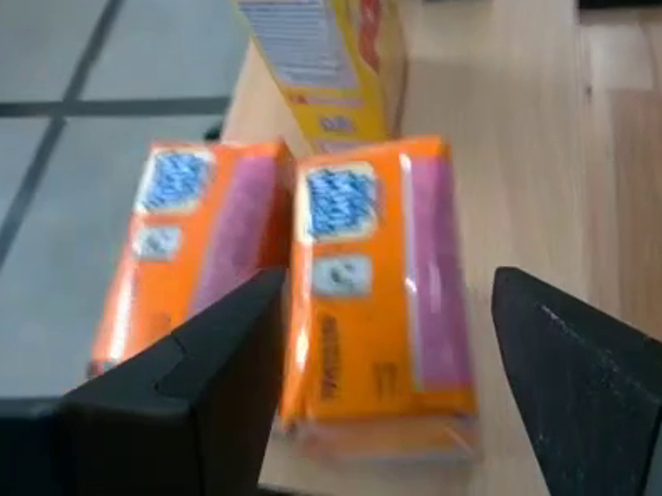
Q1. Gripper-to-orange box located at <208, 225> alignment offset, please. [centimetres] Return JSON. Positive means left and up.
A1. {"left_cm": 4.6, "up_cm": 0.2}

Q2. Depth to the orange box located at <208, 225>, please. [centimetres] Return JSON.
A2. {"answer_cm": 13.9}

